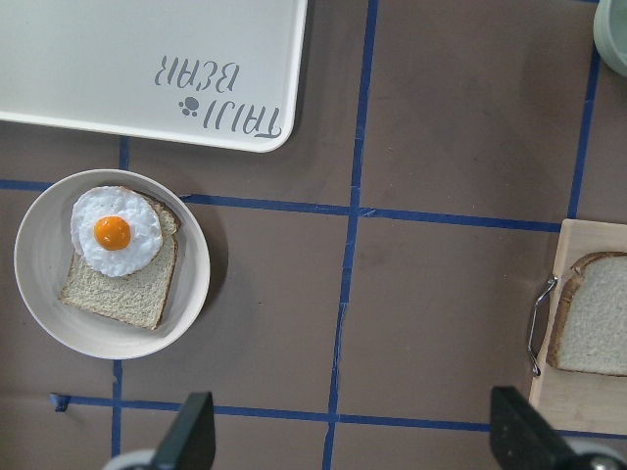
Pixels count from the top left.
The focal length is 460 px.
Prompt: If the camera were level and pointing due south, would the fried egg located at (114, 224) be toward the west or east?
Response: east

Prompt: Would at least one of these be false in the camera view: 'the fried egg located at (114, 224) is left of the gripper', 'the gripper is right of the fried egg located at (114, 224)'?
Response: no

